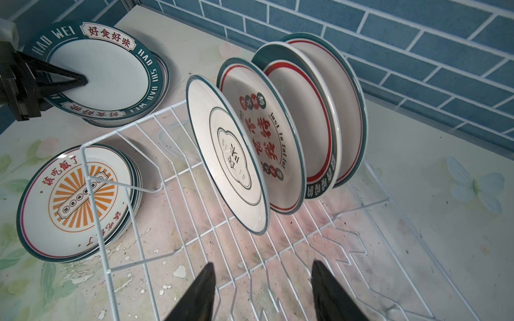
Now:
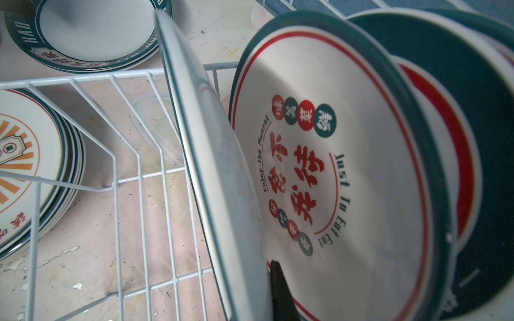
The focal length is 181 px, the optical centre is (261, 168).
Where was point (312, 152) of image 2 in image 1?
[263, 118]
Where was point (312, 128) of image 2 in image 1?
[259, 106]
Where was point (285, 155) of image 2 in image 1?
[255, 128]
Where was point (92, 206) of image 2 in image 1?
[151, 203]
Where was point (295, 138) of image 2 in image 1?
[255, 115]
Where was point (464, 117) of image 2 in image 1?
[310, 78]
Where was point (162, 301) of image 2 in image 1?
[208, 247]
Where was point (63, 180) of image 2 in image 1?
[135, 185]
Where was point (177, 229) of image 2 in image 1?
[206, 203]
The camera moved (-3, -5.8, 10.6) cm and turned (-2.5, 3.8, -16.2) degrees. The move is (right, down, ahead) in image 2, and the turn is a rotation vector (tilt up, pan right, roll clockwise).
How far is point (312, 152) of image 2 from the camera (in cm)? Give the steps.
Match in image 1: (263, 118)
Lens distortion: small
With the camera's turn undone = (263, 118) rotated by (2.5, -3.8, 16.2) degrees = (266, 110)
Disparity in x = 266 - 312 = -46 px
Pixels from centre = 266 - 261 = 5 px
Depth = (focal length * move right - pixels from centre * move ahead) / disparity = (181 * (-3) - 5 * 10.6) / (-46) = (-543 - 53) / (-46) = -596 / (-46) = 13.0 cm
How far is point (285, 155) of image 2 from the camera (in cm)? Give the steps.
Match in image 1: (255, 128)
Lens distortion: small
With the camera's turn undone = (255, 128) rotated by (2.5, -3.8, 16.2) degrees = (256, 118)
Disparity in y = 118 - 155 = -37 px
Pixels from centre = 118 - 168 = -50 px
Depth = (focal length * move down - pixels from centre * move ahead) / disparity = (181 * (-5.8) - (-50) * 10.6) / (-37) = (-1049.8 - (-530)) / (-37) = -519.8 / (-37) = 14.0 cm
